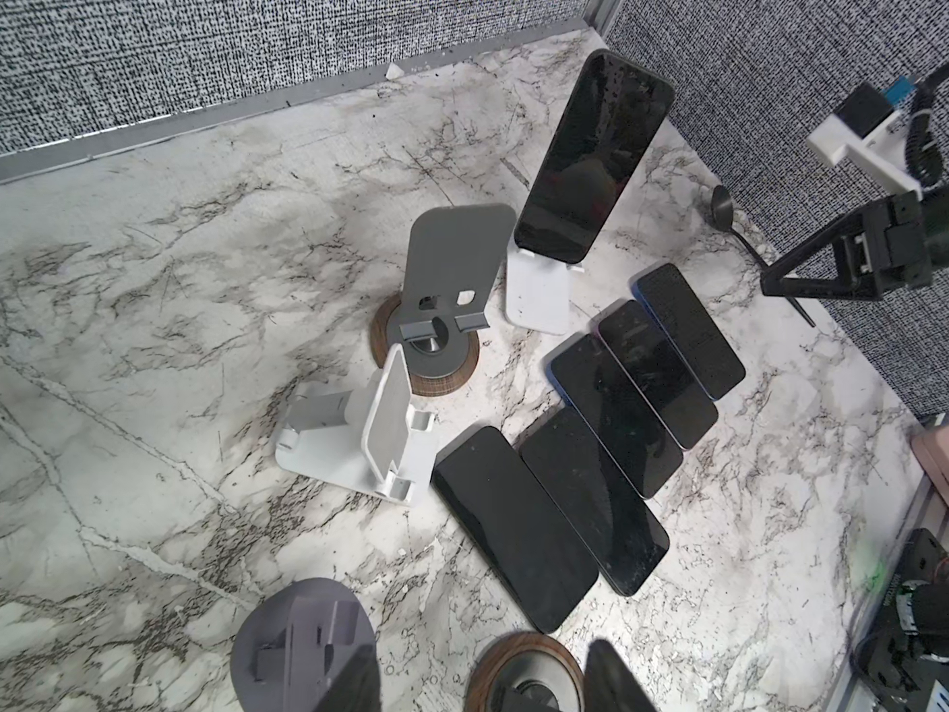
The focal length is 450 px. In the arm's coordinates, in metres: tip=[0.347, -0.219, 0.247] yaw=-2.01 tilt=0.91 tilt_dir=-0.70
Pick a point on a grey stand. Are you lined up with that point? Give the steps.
Grey stand: at (460, 237)
Spot straight below the gripper: (363, 635)
Gap right in the picture: about 0.025 m
Gap up in the picture: about 0.208 m
Picture right, in the arm's axes = (cos(yaw), sin(yaw)) = (cos(-2.01), sin(-2.01)) = (-0.425, -0.905)
Picture up, in the arm's axes = (-sin(yaw), cos(yaw)) = (0.905, -0.425)
Move = gap right * picture right + gap up * picture up = 0.025 * (-0.425, -0.905) + 0.208 * (0.905, -0.425) = (0.178, -0.111) m
Target = tip + move = (0.347, -0.219) + (0.178, -0.111) = (0.525, -0.330) m
Length of the move = sqrt(0.178^2 + (-0.111)^2) = 0.210 m
Lined up (within 0.02 m)? 0.210 >= 0.02, so no
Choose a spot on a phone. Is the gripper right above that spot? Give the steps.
Phone: at (621, 100)
Spot straight below the gripper: (363, 635)
Gap right in the picture: about 0.132 m
Gap up in the picture: about 0.327 m
Picture right, in the arm's axes = (cos(yaw), sin(yaw)) = (cos(-2.01), sin(-2.01)) = (-0.425, -0.905)
Picture up, in the arm's axes = (-sin(yaw), cos(yaw)) = (0.905, -0.425)
Move = gap right * picture right + gap up * picture up = 0.132 * (-0.425, -0.905) + 0.327 * (0.905, -0.425) = (0.240, -0.258) m
Target = tip + move = (0.347, -0.219) + (0.240, -0.258) = (0.587, -0.477) m
Length of the move = sqrt(0.240^2 + (-0.258)^2) = 0.352 m
Lined up (within 0.02 m)? 0.352 >= 0.02, so no
